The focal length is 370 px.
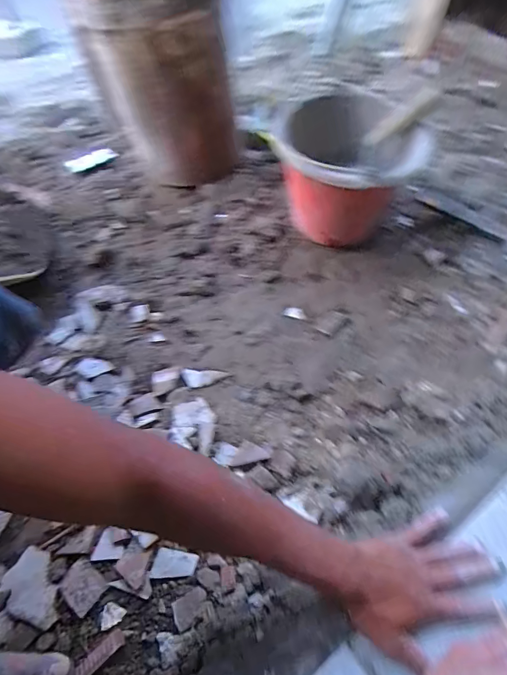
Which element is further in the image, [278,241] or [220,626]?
[278,241]

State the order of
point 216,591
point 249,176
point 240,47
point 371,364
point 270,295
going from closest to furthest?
point 216,591 < point 371,364 < point 270,295 < point 249,176 < point 240,47

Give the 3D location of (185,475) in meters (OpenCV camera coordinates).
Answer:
(-0.056, 0.119, 0.301)

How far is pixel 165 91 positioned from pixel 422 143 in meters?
0.562

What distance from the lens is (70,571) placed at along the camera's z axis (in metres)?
0.493

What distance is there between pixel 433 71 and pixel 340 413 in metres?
1.524

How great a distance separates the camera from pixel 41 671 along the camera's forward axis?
39.8cm

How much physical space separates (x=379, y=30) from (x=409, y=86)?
91.0cm

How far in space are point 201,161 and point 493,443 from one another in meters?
0.928

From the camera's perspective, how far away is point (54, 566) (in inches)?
19.61

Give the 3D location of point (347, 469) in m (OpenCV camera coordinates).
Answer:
(0.147, 0.208, 0.540)

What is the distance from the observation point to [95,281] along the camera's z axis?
84.4 centimetres

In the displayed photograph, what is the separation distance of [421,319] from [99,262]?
702 millimetres

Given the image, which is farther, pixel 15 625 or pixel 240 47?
pixel 240 47

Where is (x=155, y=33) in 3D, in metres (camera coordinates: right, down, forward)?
(-0.183, -0.573, 0.822)

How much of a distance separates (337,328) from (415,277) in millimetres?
232

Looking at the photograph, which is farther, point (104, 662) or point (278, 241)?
point (278, 241)

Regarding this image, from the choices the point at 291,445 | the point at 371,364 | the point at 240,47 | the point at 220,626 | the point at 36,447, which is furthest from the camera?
the point at 240,47

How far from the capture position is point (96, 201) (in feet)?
3.395

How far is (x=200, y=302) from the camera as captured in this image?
2.640 ft

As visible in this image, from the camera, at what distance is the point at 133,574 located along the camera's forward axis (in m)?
0.460

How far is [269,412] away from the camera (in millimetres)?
617

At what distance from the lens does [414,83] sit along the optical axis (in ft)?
5.076
